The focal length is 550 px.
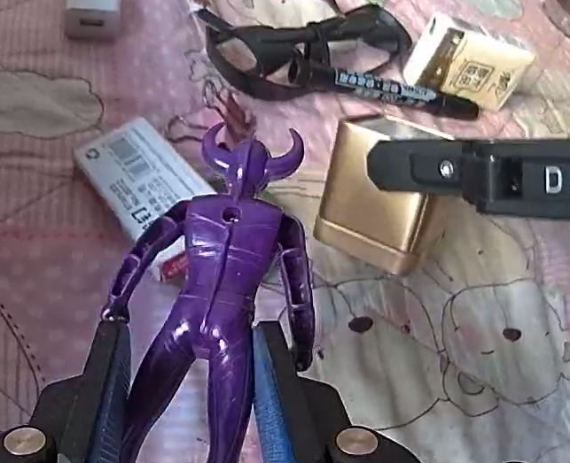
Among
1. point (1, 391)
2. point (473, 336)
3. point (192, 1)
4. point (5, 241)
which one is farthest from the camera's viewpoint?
point (192, 1)

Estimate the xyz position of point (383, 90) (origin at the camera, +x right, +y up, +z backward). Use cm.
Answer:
(5.8, 7.9, -30.2)

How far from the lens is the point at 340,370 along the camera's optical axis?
219mm

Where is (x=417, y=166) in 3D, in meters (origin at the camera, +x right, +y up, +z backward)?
(0.045, 0.021, -0.181)

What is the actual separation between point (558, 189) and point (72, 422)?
0.114 meters

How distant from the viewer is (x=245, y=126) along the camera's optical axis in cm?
26.7

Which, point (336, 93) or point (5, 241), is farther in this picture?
point (336, 93)

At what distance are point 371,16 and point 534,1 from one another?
0.299 metres

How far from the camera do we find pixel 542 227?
1.018 feet

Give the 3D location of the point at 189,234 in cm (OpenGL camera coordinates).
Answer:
(-2.2, -0.1, -12.7)

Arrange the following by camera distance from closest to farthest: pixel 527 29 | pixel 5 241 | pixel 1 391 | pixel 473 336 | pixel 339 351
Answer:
1. pixel 1 391
2. pixel 5 241
3. pixel 339 351
4. pixel 473 336
5. pixel 527 29

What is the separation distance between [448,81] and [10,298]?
275mm

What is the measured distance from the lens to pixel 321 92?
30.2 centimetres

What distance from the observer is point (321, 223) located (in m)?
0.223

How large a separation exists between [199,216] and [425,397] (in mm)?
147

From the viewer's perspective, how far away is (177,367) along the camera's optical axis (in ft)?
0.379

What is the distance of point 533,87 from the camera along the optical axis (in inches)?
15.70

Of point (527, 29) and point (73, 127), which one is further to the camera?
point (527, 29)

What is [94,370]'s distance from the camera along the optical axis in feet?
0.315

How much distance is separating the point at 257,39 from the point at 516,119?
206 millimetres

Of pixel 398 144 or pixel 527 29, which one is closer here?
pixel 398 144

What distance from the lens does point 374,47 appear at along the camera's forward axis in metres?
0.319
